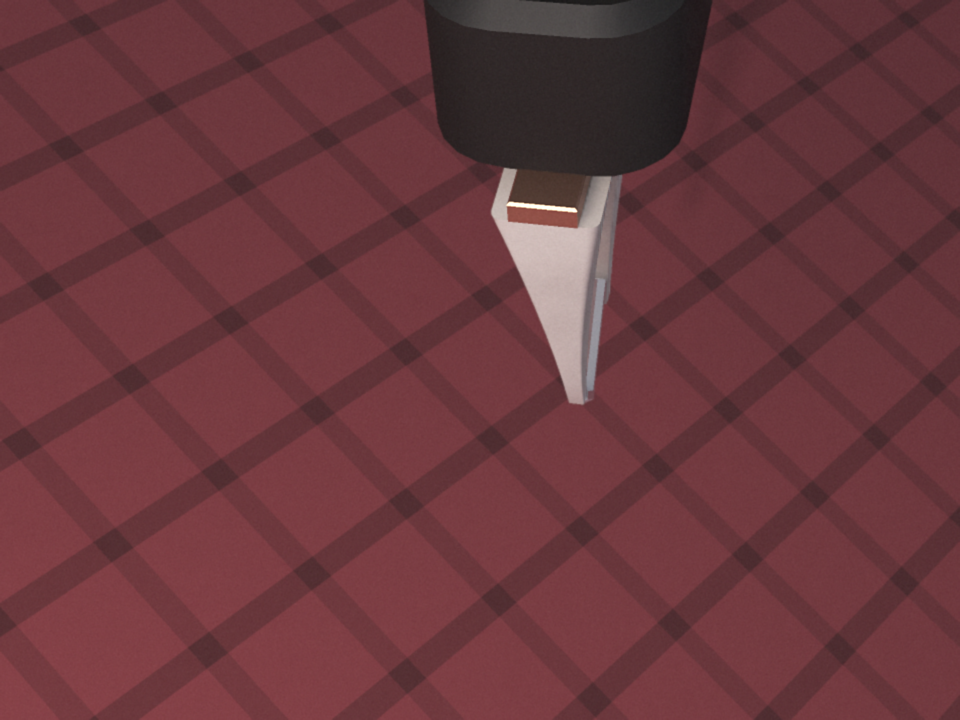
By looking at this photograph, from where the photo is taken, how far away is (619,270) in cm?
67.9

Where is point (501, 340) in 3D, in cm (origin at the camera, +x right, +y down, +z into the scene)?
(0.8, -0.7, 63.9)

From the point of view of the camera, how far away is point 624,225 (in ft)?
2.28

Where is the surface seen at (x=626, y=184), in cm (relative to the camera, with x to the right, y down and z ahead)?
(5.8, -7.0, 70.8)

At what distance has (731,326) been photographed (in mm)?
681

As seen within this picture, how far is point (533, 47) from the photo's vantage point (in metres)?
0.36

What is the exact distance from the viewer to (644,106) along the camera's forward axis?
1.227 feet

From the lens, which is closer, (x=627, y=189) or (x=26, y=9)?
(x=26, y=9)

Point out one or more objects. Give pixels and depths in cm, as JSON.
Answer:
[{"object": "hex key", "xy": [594, 335], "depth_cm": 49.2}]

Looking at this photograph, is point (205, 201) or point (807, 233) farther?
point (807, 233)

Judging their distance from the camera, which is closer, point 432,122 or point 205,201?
point 205,201

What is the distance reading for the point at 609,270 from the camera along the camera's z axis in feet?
1.62

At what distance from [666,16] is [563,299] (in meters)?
0.09

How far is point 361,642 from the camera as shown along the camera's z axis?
0.55 metres

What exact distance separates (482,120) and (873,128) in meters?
0.44

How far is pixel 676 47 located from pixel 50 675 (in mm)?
265

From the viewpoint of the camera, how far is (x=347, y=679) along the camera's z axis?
54.0 centimetres

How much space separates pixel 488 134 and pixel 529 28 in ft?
0.10
